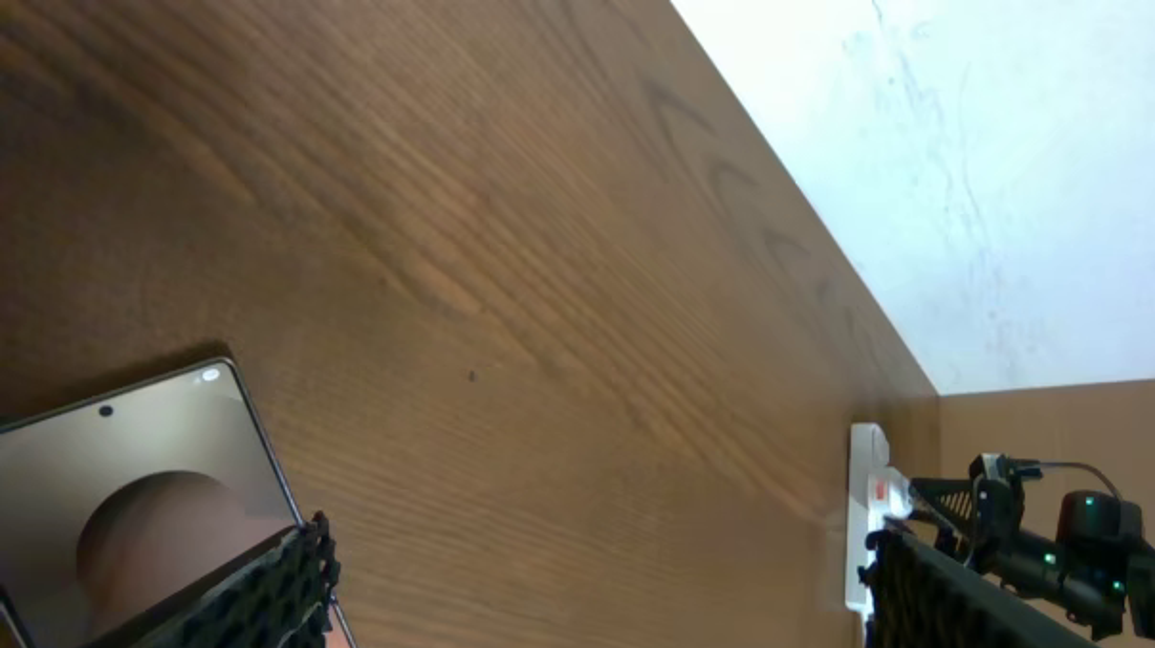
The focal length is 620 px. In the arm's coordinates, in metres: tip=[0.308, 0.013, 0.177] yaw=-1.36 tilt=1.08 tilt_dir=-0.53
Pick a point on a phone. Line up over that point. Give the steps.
Phone: pixel (146, 494)
Spot straight below the gripper: (183, 525)
Gap right in the picture ≈ -0.012 m
Gap up in the picture ≈ 0.010 m
Picture right, in the arm's axes = (cos(yaw), sin(yaw)) = (cos(-1.36), sin(-1.36)) = (0.209, -0.978)
Picture up, in the arm's axes = (-sin(yaw), cos(yaw)) = (0.978, 0.209)
Move = gap right · picture right + gap up · picture up = -0.012 · (0.209, -0.978) + 0.010 · (0.978, 0.209) = (0.007, 0.014) m
New position = tip + move = (0.308, 0.013) + (0.007, 0.014) = (0.315, 0.027) m
Length of the move = √(0.007² + 0.014²) = 0.016 m
Lined up before moving (within 0.02 m)? 0.016 < 0.02, so yes
